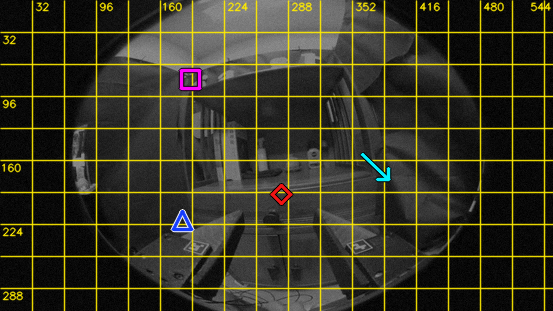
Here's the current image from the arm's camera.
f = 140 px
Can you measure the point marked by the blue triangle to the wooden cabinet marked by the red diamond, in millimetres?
1191 millimeters.

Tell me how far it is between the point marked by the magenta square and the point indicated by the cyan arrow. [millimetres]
2409 millimeters.

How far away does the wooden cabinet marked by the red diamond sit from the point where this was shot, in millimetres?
320 millimeters.

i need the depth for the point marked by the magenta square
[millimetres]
1219 millimeters.

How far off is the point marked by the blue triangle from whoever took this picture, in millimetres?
889 millimeters.

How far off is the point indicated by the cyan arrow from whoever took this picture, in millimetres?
769 millimeters.

